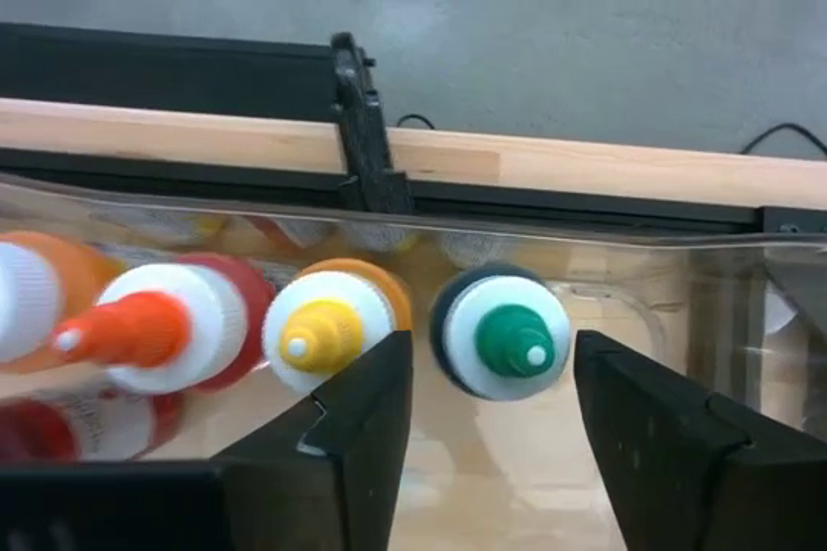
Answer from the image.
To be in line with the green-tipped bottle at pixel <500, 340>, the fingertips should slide 0.2 cm left.
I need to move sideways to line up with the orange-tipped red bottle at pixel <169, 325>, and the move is 6.5 cm left.
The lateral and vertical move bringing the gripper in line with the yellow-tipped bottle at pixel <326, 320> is 3.5 cm left and 1.4 cm up.
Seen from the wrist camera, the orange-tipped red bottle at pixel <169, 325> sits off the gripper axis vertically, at 1.3 cm up.
